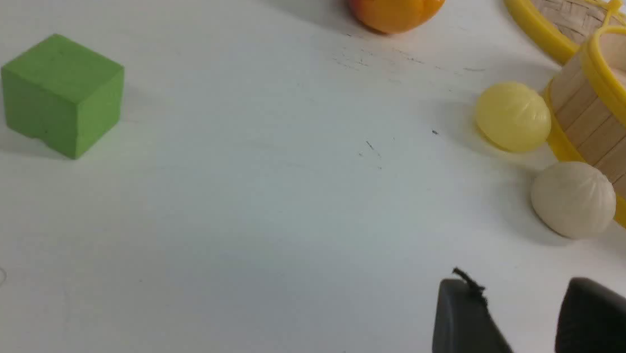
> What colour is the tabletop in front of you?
White
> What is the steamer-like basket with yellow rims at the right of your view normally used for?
Steaming food such as buns
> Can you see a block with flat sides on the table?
Yes, there is a block with flat sides on the table.
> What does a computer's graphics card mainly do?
It processes and produces the images shown on the screen.
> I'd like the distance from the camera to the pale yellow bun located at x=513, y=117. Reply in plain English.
The distance between the lens and the pale yellow bun located at x=513, y=117 is 348 millimeters.
